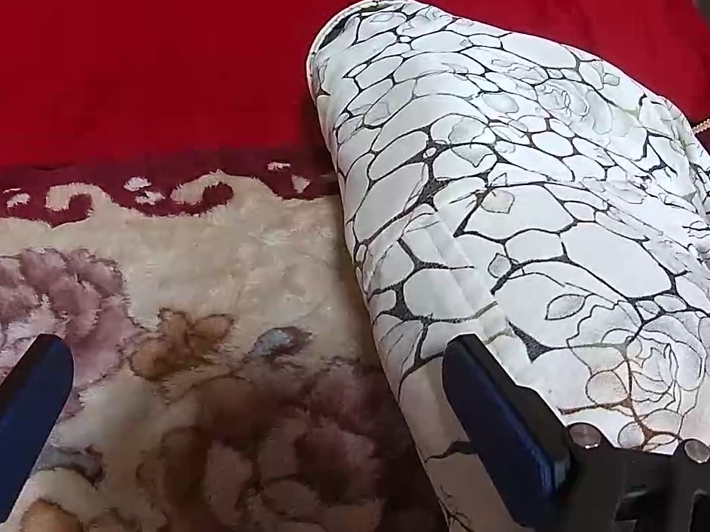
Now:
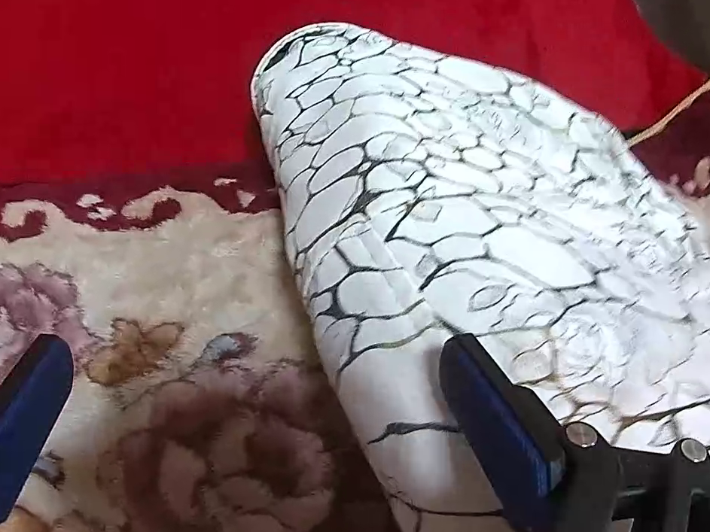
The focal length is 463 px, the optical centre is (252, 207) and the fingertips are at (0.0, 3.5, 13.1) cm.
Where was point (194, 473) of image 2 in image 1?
[239, 475]
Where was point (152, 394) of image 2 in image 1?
[199, 390]
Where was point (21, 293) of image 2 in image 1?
[64, 279]
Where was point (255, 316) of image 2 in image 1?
[308, 309]
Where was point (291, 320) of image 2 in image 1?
[347, 315]
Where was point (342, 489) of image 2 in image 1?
[392, 498]
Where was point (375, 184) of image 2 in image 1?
[442, 171]
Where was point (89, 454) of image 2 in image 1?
[130, 450]
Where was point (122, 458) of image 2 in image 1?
[164, 456]
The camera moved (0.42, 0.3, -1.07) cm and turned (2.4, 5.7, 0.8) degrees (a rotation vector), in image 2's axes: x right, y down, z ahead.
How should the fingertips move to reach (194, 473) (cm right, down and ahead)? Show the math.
Same point in image 1: (239, 475)
Lens distortion: large, but it mostly cancels out here
Without the rotation = (239, 475) rotated by (-2.4, -5.7, -0.8) degrees = (196, 504)
Shift in y = 504 - 473 = 31 px
Pixels from centre = 504 - 207 = 297 px
Depth = (focal length * move down - pixels from centre * move ahead) / shift = (463 * 0.3 - 297 * (-1.07)) / 31 = (138.9 - (-317.79)) / 31 = 456.69 / 31 = 14.7 cm
Right of the camera ~ -2.1 cm
Down from the camera ~ 9.7 cm
Offset = (right, down, depth) - fingertips = (-2.1, 9.7, 14.7) - (0.0, 3.5, 13.1) = (-2.1, 6.2, 1.6) cm
Would closing now pinch that exact spot? no
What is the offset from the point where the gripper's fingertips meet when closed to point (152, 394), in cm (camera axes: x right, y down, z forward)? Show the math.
Same point in image 1: (199, 390)
Lens distortion: too large to triangulate
Estimated depth ~ 18.6 cm
Right of the camera ~ -4.3 cm
Down from the camera ~ 8.1 cm
Offset = (right, down, depth) - fingertips = (-4.3, 8.1, 18.6) - (0.0, 3.5, 13.1) = (-4.3, 4.6, 5.5) cm
Would closing now pinch that exact spot? no
